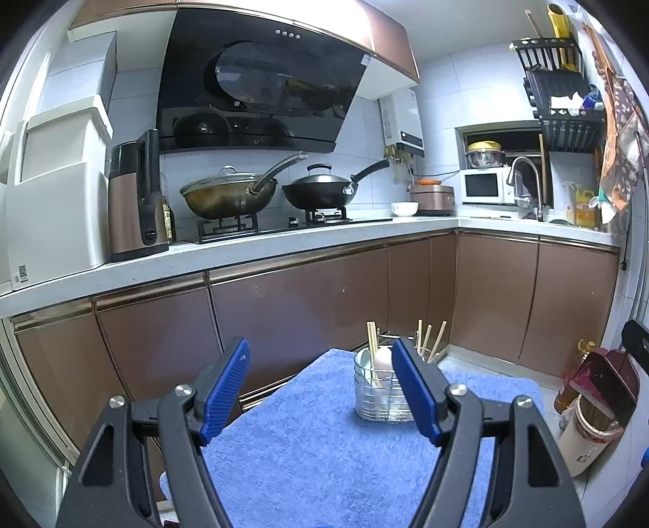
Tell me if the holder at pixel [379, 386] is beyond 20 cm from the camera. yes
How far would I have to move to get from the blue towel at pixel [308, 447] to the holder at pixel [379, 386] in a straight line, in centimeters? around 17.1 cm
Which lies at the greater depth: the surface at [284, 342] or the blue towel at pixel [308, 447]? the surface at [284, 342]
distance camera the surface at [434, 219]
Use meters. around 0.991 m
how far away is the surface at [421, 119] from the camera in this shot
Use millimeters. around 1611 mm
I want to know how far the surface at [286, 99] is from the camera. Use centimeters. around 78.7 cm
